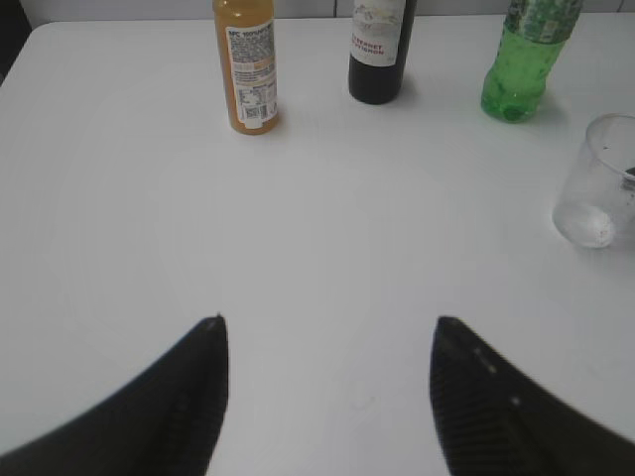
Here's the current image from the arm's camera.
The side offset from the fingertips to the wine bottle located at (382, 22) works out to 5.4 cm to the right.
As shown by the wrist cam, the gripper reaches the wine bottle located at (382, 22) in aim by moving up.
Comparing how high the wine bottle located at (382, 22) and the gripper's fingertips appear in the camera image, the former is higher.
